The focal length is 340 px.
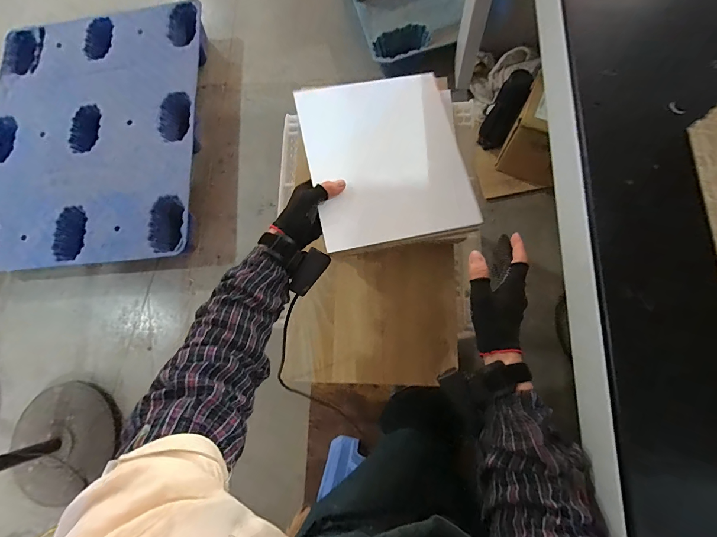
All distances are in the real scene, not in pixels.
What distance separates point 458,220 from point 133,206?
1330 millimetres

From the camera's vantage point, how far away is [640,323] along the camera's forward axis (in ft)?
1.626

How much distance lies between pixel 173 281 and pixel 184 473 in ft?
4.325

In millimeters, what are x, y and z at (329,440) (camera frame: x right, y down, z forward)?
(-98, 574, 1130)

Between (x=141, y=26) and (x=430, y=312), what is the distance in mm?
1865

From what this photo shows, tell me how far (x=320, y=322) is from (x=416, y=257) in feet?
0.685

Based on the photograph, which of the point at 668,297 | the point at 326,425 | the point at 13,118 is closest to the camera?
the point at 668,297

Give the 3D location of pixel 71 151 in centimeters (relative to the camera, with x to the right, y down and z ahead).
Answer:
(-119.8, -49.0, 141.5)

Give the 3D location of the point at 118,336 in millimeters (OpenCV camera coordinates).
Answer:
(-967, 275, 1363)

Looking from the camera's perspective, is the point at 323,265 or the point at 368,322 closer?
the point at 323,265

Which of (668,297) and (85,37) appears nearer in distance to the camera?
(668,297)

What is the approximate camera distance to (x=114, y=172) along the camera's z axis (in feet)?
4.499

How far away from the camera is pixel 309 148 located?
520 mm

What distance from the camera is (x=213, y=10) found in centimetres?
172.2

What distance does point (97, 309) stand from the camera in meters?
1.400

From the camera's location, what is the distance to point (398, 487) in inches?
20.71

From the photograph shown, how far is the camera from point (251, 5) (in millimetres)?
1751

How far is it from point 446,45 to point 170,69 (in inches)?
46.08

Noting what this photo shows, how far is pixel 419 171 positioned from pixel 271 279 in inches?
10.86

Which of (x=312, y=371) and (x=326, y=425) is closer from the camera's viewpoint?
(x=312, y=371)

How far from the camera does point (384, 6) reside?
4.694ft

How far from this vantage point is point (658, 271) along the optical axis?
0.497 meters

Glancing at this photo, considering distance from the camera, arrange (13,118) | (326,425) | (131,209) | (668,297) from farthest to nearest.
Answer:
(13,118) → (131,209) → (326,425) → (668,297)
